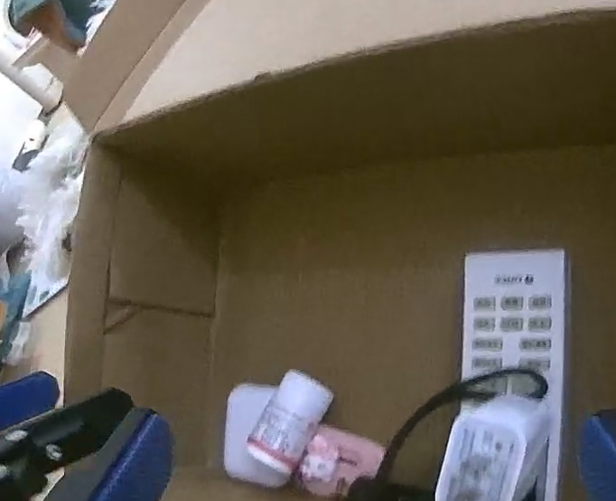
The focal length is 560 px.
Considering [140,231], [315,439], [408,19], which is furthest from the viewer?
[140,231]

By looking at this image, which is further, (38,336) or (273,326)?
(38,336)

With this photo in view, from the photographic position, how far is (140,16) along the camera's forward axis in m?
0.304

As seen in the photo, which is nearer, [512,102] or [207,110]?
[512,102]

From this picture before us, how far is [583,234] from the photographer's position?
218 mm

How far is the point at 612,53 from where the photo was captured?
14.8 centimetres

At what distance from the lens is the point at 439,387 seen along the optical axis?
24.5cm

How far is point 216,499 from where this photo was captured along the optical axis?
0.256 meters

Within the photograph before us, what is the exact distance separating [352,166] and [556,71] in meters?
0.137

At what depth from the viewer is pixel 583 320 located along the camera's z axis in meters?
0.211

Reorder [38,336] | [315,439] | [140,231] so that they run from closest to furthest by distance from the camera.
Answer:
[315,439] → [140,231] → [38,336]

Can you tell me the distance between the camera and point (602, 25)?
13.5 cm

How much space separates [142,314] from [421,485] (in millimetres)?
170

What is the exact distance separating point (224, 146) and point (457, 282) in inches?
5.16

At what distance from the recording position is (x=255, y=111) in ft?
0.754

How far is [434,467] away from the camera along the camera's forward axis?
235 millimetres

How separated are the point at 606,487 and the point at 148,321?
257mm

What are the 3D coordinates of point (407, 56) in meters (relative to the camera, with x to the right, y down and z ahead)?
(0.032, -0.064, 0.174)

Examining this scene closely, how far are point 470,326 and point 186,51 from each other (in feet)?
0.616

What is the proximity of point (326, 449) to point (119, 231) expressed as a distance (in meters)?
0.155

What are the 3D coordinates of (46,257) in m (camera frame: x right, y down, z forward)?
(-0.236, 0.005, 0.461)

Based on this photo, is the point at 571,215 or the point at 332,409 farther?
the point at 332,409

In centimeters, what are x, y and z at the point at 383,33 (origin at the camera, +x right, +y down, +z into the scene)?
(2.4, -7.4, 17.7)
